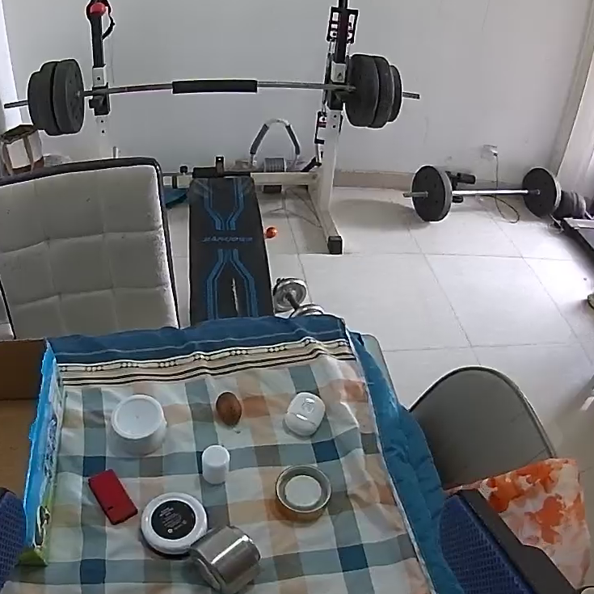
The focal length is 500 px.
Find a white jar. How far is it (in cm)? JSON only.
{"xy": [140, 424], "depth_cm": 60.8}
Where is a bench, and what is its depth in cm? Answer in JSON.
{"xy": [229, 253], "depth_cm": 183.9}
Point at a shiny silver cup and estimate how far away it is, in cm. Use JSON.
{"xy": [229, 560], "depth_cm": 47.4}
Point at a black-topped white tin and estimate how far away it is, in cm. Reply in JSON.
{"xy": [174, 521], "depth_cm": 53.4}
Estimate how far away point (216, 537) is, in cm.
49.4
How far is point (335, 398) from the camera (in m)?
0.638
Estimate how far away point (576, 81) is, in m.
1.998
